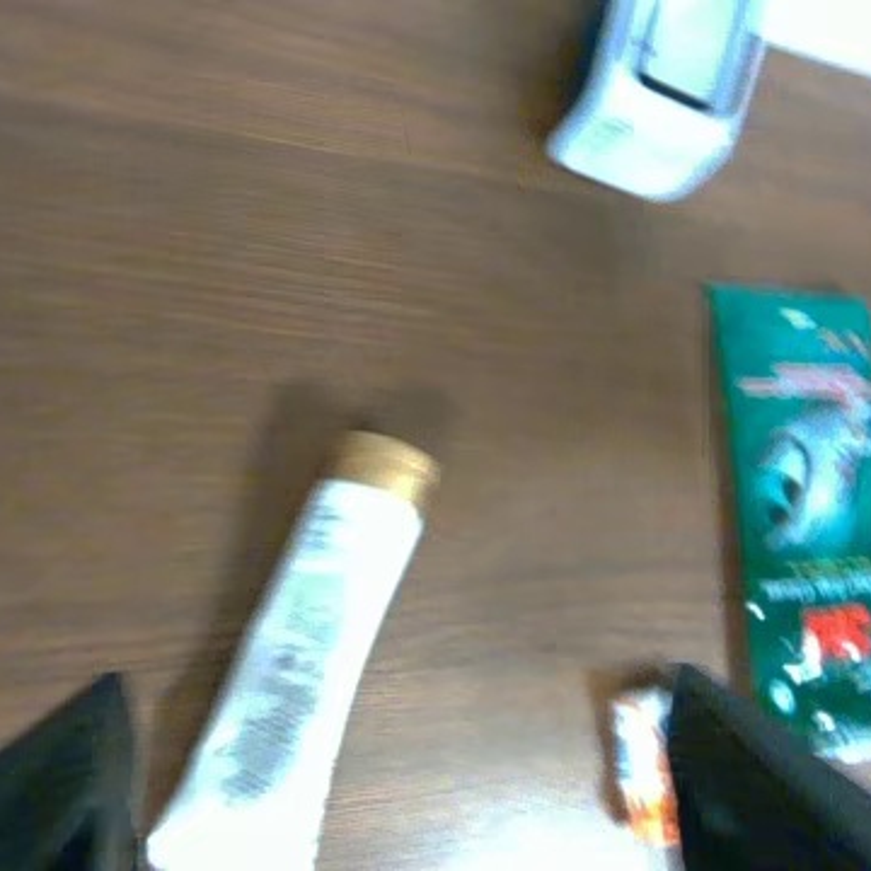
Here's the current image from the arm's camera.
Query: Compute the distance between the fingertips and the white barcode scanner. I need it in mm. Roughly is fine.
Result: Approximately 426mm.
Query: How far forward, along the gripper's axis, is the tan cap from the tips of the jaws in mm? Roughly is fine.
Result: Approximately 248mm.
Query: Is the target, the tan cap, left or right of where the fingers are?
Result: Left.
